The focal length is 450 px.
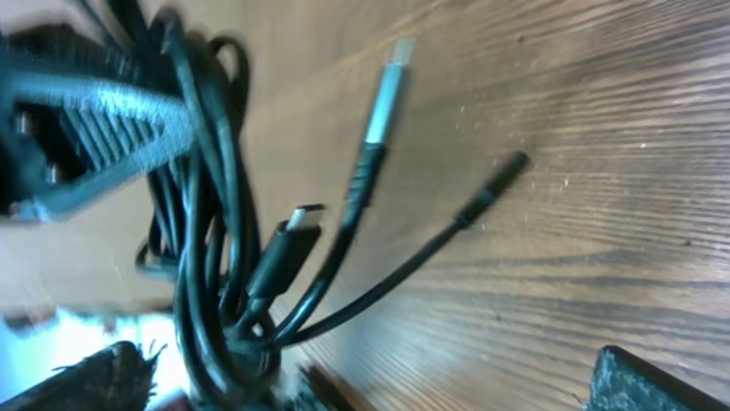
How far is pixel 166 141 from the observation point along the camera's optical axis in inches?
6.52

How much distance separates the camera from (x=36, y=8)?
2.559ft

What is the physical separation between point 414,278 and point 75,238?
2.414ft

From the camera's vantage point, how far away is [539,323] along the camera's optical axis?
0.799 feet

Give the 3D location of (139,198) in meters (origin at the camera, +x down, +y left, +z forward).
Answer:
(-0.013, 0.429, 0.864)

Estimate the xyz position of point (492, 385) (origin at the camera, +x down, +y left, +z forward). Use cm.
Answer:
(11.2, -8.0, 27.8)

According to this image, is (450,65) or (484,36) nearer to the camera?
(484,36)

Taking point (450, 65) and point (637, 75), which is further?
point (450, 65)

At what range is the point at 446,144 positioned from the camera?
1.039 ft

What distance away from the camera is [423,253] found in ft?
1.129

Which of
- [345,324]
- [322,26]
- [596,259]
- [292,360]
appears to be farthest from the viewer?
[292,360]

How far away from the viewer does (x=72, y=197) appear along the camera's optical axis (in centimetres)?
17.6

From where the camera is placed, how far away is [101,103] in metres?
0.158

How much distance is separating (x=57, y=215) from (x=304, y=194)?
0.424 meters

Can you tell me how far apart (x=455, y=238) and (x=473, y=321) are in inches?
2.22

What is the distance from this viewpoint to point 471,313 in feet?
0.969

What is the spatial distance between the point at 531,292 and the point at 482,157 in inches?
3.49

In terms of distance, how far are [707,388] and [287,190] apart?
22.19 inches

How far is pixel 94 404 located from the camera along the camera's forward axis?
7.7cm

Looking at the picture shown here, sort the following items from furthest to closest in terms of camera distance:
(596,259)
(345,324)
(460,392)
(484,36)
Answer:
(345,324), (460,392), (484,36), (596,259)

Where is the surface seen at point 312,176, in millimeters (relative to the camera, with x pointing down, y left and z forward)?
(-37, 66, 572)

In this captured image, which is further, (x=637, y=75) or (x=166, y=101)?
(x=637, y=75)

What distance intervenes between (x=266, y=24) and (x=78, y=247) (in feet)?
1.737
